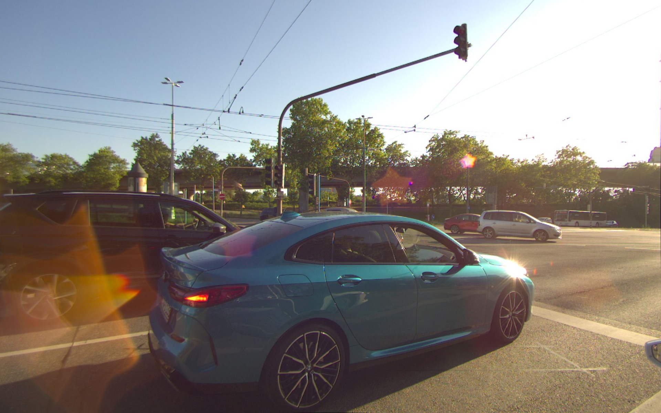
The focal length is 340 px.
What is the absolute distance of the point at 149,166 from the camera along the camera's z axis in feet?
247

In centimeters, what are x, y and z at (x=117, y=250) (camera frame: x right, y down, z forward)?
(-293, 54, 461)

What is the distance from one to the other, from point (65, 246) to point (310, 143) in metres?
47.7

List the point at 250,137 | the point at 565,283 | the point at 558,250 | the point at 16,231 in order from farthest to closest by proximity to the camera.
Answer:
the point at 250,137
the point at 558,250
the point at 565,283
the point at 16,231

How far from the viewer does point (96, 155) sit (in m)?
72.8

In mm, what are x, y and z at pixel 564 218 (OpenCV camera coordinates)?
(40565, 1660, 59550)

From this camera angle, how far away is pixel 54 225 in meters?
4.36

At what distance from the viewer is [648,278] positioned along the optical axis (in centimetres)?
781

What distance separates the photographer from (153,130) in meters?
68.1

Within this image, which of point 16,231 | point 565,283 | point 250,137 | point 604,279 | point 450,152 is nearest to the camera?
point 16,231

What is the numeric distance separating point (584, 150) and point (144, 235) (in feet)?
312

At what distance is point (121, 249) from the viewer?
463 centimetres

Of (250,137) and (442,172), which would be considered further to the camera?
(442,172)

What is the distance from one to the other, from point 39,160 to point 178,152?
35671 millimetres

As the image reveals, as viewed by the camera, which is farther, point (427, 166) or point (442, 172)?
point (427, 166)

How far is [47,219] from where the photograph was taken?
4.30 meters

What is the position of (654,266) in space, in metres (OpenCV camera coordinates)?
(8.98, 1.56, 9.47)

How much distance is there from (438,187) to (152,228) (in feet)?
222

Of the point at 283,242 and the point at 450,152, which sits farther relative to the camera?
the point at 450,152

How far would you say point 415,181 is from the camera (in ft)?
241

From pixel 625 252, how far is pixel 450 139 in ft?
194

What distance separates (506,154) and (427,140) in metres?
16.0

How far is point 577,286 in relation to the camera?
270 inches
